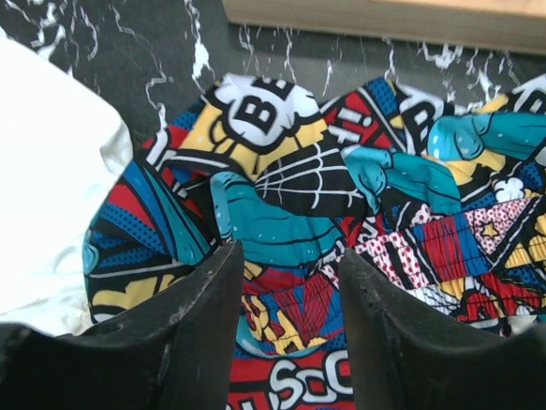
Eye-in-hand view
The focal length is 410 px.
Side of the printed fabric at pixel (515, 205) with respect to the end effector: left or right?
right
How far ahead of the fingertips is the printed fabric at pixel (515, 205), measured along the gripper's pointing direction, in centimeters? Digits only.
8.0
